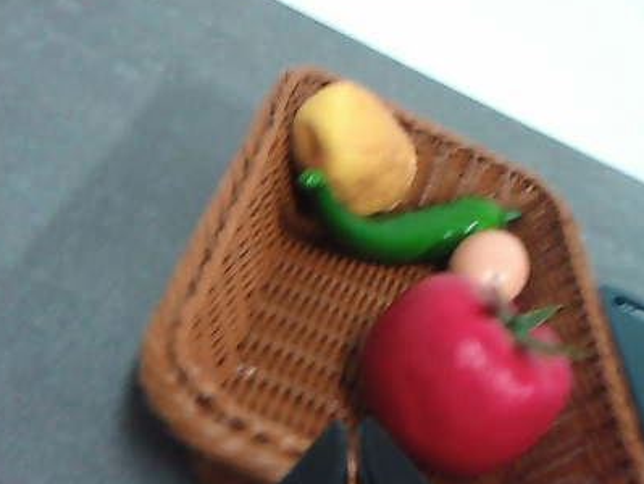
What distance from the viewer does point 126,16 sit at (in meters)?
0.538

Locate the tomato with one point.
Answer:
[462,376]

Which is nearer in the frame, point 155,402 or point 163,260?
point 155,402

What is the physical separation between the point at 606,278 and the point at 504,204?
0.494 feet

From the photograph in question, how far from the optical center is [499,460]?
27.2 cm

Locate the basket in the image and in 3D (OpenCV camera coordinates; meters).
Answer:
(246,346), at (-0.033, 0.045, 0.316)

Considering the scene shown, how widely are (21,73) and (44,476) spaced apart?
25.8 cm

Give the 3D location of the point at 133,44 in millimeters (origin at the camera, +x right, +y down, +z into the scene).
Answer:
(-127, -134, 509)

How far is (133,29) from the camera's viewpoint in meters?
0.527

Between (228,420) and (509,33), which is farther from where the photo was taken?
(509,33)

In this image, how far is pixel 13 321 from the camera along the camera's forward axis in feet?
0.933

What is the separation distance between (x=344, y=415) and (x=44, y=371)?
119 mm

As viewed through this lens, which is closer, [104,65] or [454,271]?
[454,271]

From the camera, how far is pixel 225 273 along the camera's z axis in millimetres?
279

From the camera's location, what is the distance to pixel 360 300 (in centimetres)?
37.6

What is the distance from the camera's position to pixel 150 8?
568 millimetres

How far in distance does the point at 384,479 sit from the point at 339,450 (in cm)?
1.2

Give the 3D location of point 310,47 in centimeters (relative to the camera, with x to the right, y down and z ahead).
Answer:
(-1.0, -17.3, 65.8)

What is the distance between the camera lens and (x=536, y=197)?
0.457 metres
